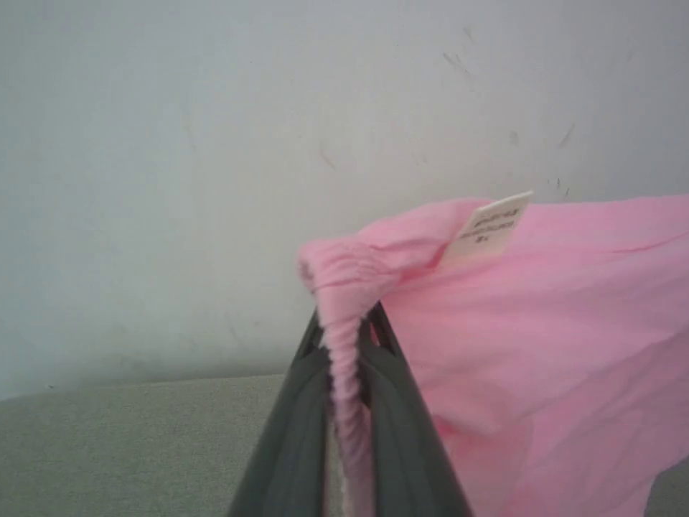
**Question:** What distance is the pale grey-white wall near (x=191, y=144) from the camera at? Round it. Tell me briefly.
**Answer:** Approximately 0.35 m.

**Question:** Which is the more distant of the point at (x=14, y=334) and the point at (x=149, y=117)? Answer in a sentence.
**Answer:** The point at (x=14, y=334) is deeper.

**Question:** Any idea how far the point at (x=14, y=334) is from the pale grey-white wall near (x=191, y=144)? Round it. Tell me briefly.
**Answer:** Roughly 0.41 m in a straight line.

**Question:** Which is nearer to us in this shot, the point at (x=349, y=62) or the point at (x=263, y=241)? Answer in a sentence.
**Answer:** That would be the point at (x=349, y=62).

